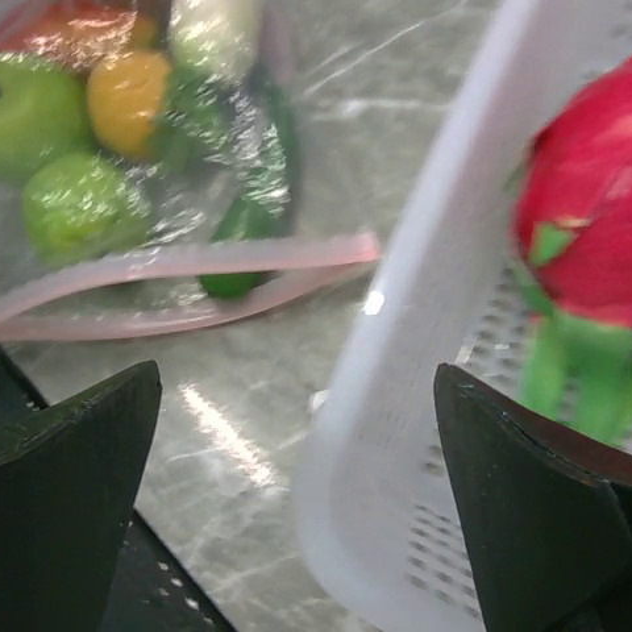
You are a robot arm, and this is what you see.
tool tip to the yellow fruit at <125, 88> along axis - 20 cm
